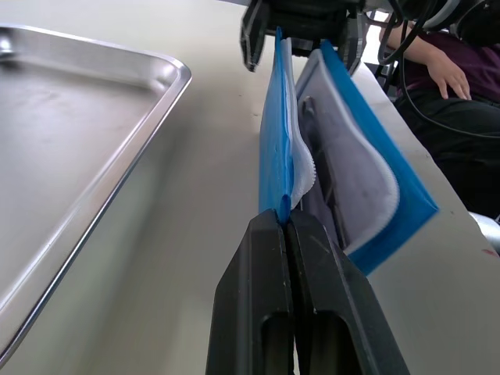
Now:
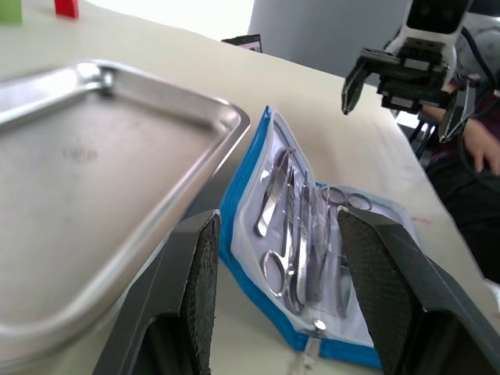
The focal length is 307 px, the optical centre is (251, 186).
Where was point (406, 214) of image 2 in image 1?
hidden
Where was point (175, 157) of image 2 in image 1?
[104, 129]
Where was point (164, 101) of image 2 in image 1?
[84, 65]
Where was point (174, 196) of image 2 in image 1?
[105, 177]
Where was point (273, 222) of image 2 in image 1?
moved
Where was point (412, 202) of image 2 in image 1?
hidden
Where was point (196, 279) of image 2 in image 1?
on the gripper
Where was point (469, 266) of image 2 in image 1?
[455, 200]
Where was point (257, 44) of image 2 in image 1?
out of view
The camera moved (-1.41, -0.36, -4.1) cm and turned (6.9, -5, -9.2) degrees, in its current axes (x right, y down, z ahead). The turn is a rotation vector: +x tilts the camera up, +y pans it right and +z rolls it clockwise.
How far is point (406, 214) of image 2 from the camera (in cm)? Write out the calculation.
In image 1: hidden, so can't triangulate
Depth by eye ≈ 28.4 cm
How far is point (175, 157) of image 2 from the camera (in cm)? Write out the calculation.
In image 1: (104, 129)
Lens distortion: small
Corrected for the turn = (104, 129) rotated by (-6.9, 5, 9.2) degrees = (145, 148)
Parallax in x = 145 - 175 = -30 px
Pixels from centre = 145 - 251 = -106 px
Depth = (focal length × move right - pixels from centre × move ahead) / parallax = (307 × (-1.41) - (-106) × (-4.1)) / (-30) = (-432.87 - 434.6) / (-30) = -867.47 / (-30) = 28.9 cm
